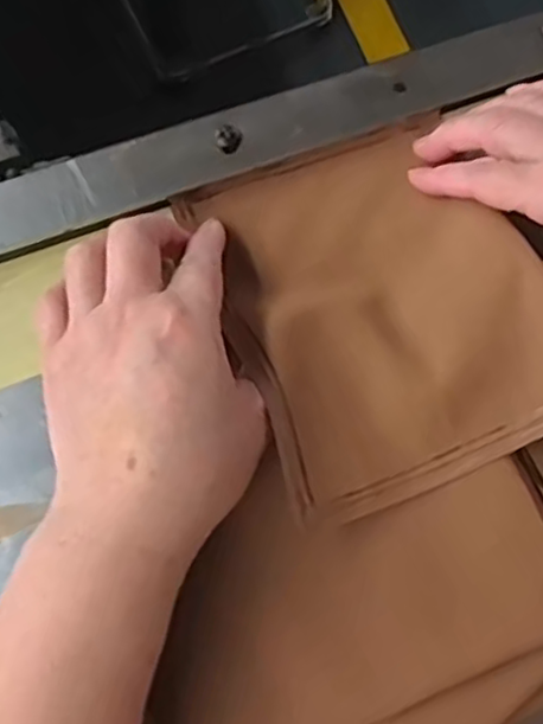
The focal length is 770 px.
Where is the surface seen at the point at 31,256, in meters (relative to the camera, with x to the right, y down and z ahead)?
(-0.113, -0.050, 0.369)

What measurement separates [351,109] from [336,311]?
4.45 inches

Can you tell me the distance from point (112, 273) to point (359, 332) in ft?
0.350

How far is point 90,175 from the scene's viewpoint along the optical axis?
371 millimetres

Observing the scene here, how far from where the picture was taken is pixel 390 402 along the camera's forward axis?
1.068 feet

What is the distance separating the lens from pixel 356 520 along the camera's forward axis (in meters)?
0.313

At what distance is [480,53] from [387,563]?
25.8cm

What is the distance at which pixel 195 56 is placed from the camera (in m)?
1.390

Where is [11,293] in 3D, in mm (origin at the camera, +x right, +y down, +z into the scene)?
(-120, -33, 365)

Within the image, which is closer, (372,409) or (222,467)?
(222,467)

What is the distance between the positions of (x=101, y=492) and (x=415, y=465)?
0.125 metres

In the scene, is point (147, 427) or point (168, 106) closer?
point (147, 427)

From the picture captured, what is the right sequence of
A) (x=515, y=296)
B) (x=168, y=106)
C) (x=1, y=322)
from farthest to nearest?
(x=168, y=106), (x=1, y=322), (x=515, y=296)

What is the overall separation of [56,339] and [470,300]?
0.174 m

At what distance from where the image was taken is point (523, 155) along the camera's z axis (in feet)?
1.055

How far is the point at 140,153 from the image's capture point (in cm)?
37.1

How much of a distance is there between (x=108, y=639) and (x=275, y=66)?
1328mm

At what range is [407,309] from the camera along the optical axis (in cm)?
33.9

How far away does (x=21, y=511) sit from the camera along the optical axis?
33.7 cm

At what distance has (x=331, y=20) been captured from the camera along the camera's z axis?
1453 mm

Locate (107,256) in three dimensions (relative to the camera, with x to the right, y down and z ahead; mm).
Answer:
(-67, -43, 316)

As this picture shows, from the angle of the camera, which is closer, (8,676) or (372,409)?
(8,676)

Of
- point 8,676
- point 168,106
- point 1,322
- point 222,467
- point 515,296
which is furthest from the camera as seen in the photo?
point 168,106
